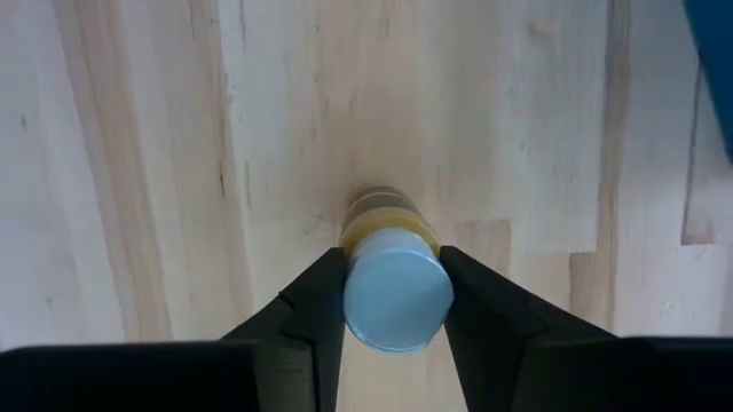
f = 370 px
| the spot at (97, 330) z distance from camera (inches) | 7.6 |
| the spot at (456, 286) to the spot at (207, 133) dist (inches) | 5.6 |
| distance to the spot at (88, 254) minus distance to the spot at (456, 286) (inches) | 3.9 |
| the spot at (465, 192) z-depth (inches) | 7.2 |
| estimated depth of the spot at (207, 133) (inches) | 6.9 |
